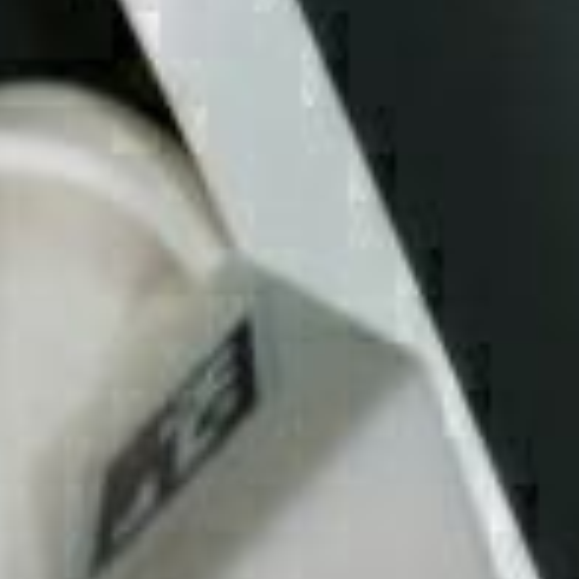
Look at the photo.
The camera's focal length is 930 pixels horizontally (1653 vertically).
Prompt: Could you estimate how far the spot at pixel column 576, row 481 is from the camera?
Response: Roughly 185 millimeters

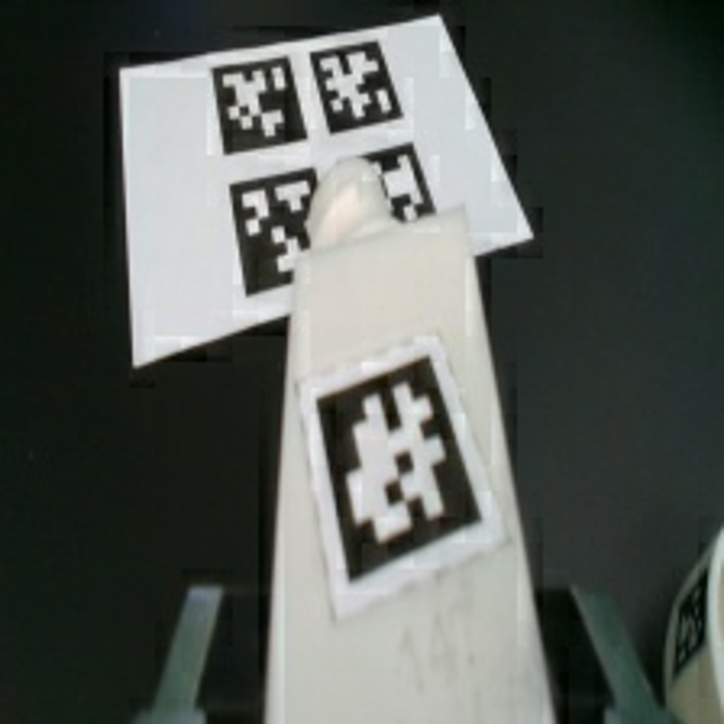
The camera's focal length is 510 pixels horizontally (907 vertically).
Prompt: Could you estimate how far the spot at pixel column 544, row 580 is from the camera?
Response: Roughly 210 millimeters

